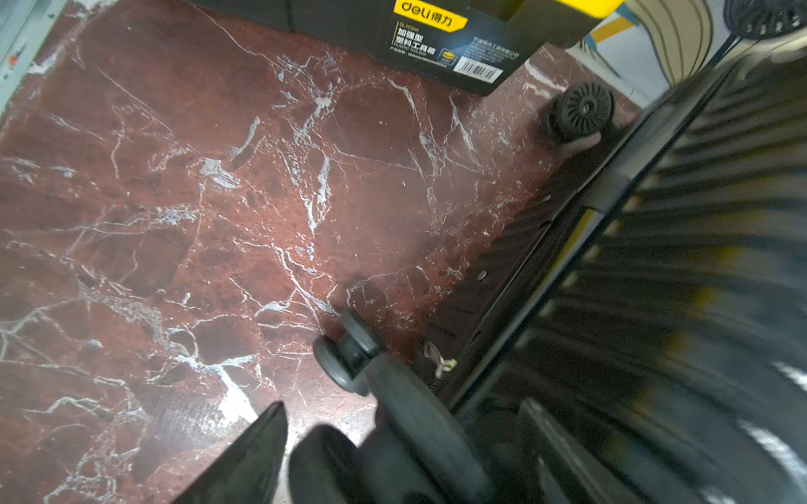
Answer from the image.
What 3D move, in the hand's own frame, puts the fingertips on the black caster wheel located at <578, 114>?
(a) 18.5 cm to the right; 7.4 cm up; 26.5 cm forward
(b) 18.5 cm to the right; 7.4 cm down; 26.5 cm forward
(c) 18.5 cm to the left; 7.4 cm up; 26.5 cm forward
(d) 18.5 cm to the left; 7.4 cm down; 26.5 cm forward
(a)

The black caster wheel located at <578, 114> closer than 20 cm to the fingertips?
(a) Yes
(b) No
(b)

